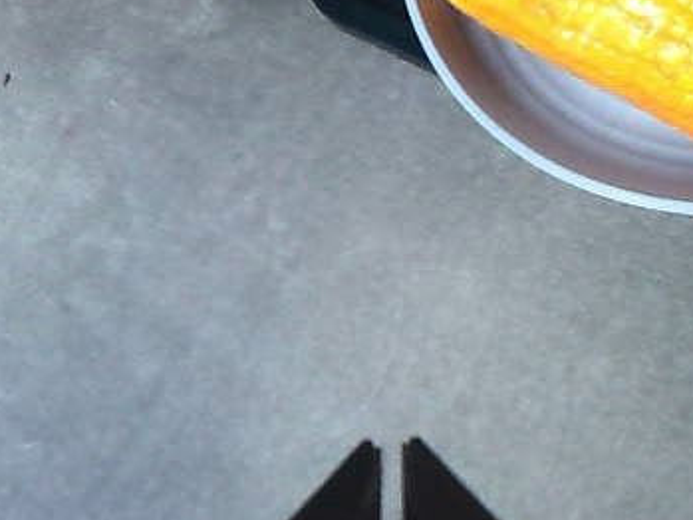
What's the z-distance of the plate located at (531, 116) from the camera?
I'd estimate 10.1 inches.
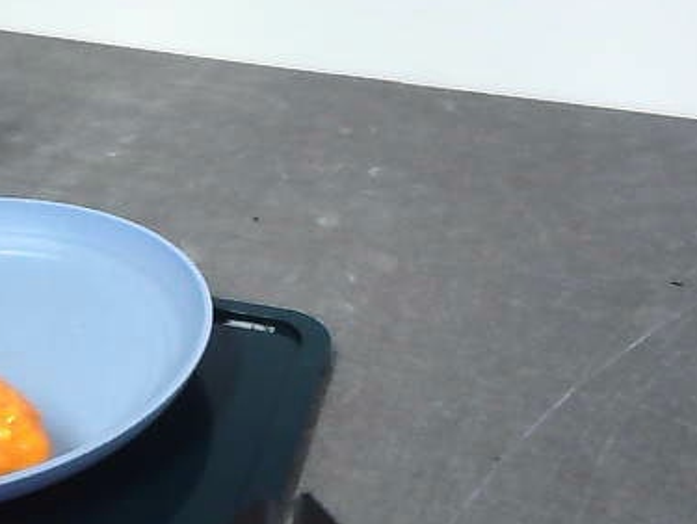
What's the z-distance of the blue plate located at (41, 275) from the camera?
I'd estimate 14.8 inches.
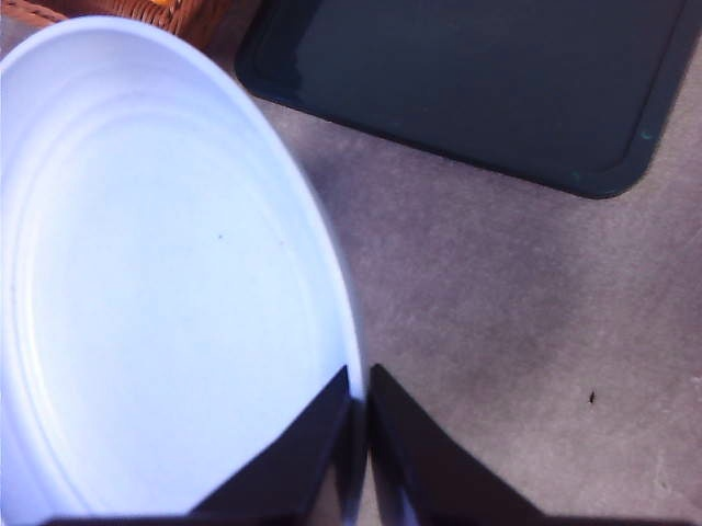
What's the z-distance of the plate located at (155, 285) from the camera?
I'd estimate 6.5 inches.
